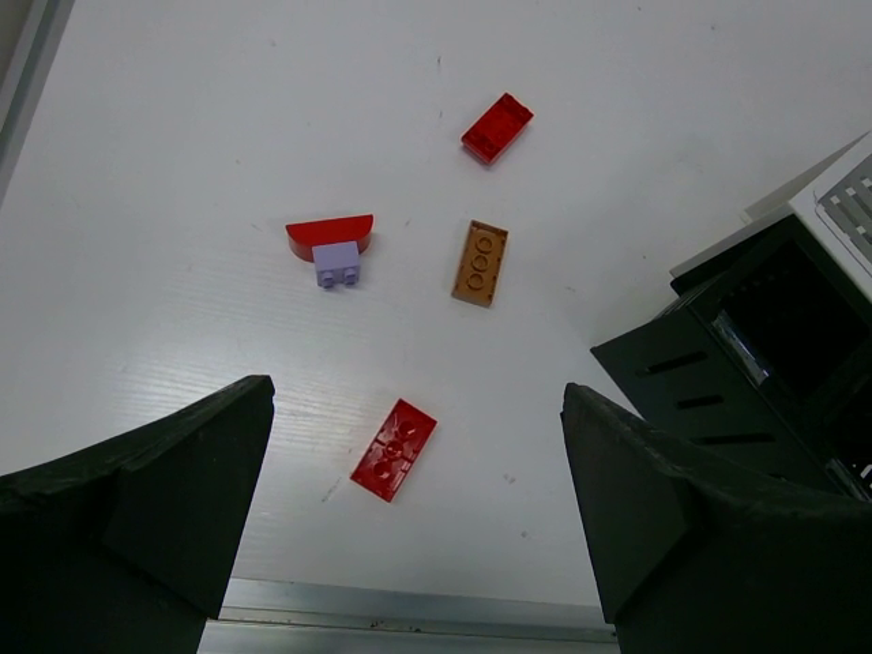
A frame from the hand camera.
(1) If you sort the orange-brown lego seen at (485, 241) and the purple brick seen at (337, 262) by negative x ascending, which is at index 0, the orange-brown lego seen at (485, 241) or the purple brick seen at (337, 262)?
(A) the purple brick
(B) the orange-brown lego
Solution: B
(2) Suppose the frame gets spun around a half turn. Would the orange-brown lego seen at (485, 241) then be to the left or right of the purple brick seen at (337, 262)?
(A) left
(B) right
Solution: A
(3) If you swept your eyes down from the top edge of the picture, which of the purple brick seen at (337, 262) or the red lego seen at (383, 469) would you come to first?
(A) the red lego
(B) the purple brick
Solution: B
